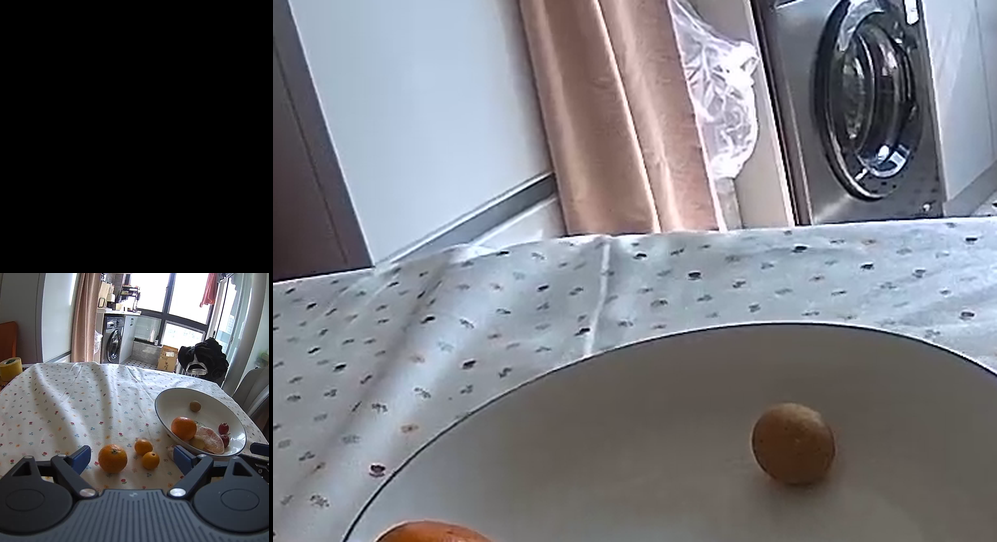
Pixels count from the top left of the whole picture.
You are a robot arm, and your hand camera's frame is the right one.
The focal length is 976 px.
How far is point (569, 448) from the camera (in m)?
0.34
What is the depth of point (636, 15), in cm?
130.4
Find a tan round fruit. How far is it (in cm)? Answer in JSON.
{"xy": [791, 445], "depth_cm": 30.8}
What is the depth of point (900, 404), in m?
0.30
